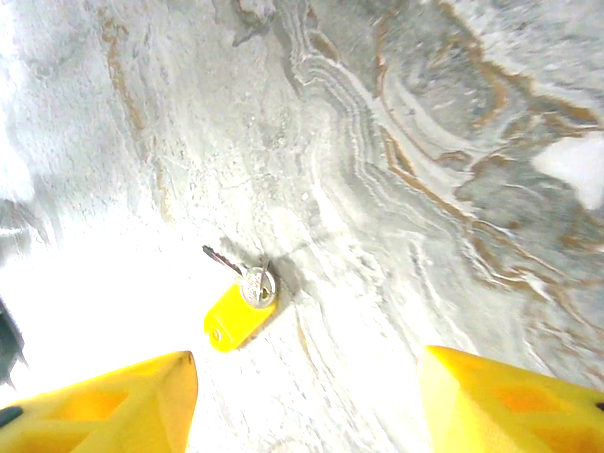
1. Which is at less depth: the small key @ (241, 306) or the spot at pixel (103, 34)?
the small key @ (241, 306)
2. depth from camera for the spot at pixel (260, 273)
approx. 16 centimeters
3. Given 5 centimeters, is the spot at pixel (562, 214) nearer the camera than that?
no
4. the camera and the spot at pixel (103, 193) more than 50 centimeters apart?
no
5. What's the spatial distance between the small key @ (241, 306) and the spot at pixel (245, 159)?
approx. 6 centimeters
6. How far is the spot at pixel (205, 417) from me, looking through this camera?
approx. 18 centimeters
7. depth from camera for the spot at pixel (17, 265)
approx. 25 centimeters
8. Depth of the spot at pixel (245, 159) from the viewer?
approx. 16 centimeters
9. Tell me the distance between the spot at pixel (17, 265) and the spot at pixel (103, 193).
approx. 11 centimeters
